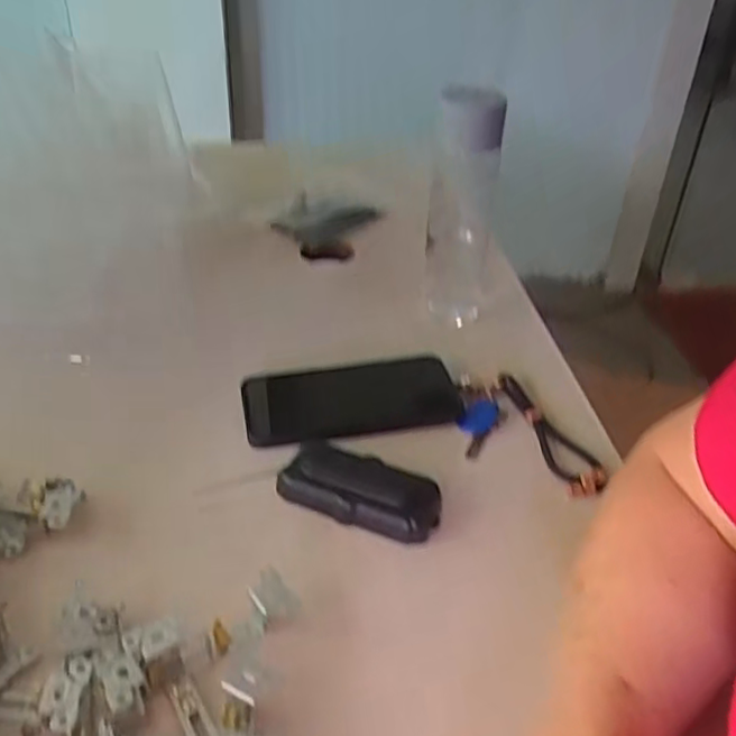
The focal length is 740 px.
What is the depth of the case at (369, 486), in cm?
49.6
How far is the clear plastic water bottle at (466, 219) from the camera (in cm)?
63.9
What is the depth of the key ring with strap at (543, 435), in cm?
54.8
